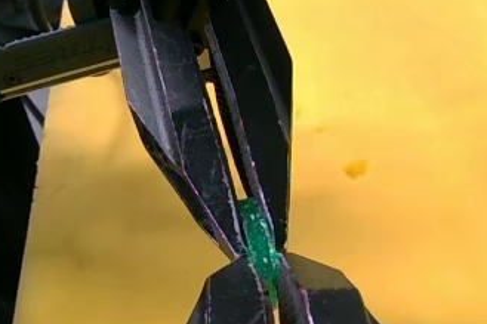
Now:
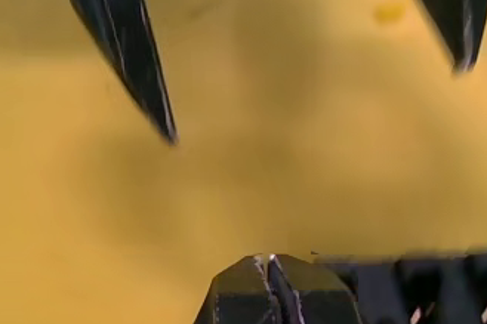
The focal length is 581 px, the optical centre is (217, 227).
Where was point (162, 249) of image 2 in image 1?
out of view
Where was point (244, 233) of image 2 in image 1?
out of view
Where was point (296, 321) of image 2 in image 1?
on the gripper
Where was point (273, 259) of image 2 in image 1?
on the gripper
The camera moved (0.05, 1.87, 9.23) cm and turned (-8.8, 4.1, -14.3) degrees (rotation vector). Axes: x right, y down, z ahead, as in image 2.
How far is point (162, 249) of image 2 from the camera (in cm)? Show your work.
In image 1: out of view, so can't triangulate
Depth ~ 15.8 cm
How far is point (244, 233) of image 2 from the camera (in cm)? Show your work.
In image 1: out of view, so can't triangulate
Depth ~ 16.0 cm
